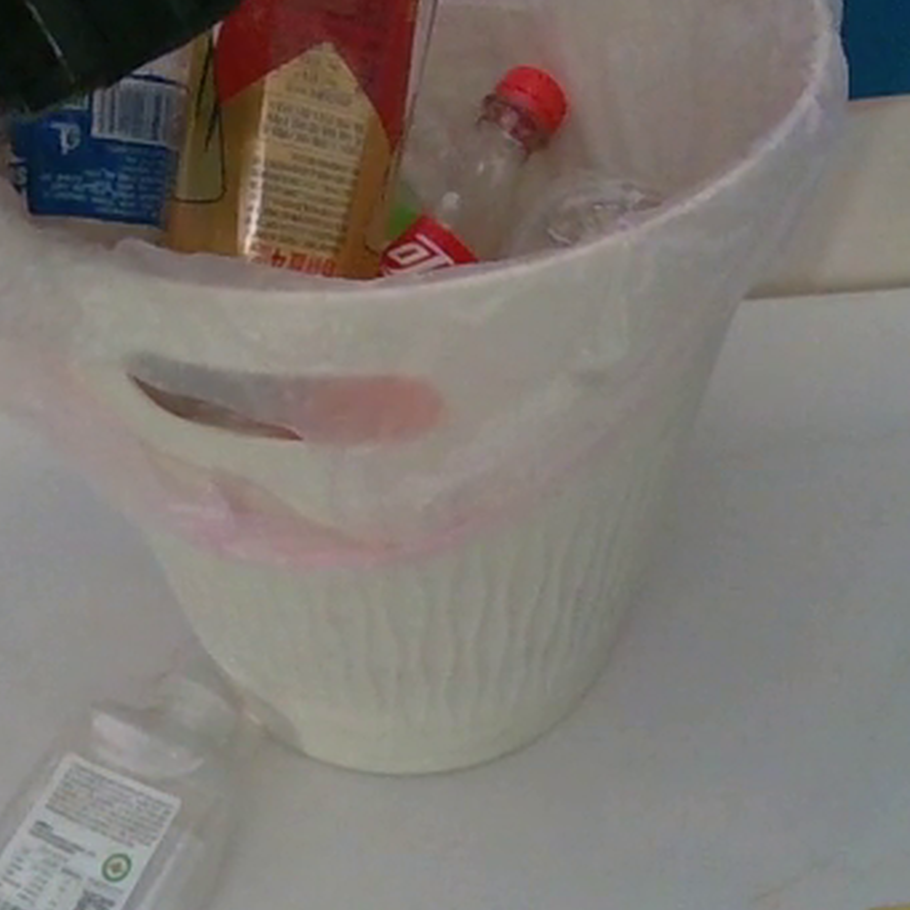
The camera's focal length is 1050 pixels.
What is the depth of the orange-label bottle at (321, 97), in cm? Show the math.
Actual span ≈ 7.1 cm
Endpoints: (190, 74), (410, 113)
Span in the image = √((410 − 190)² + (113 − 74)²) = 223 px
Depth = focal length × actual span / span in the image = 1050 × 7.1 / 223 = 33.4 cm
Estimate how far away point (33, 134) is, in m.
0.323
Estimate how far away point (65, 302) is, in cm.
26.1
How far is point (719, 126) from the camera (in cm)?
36.6
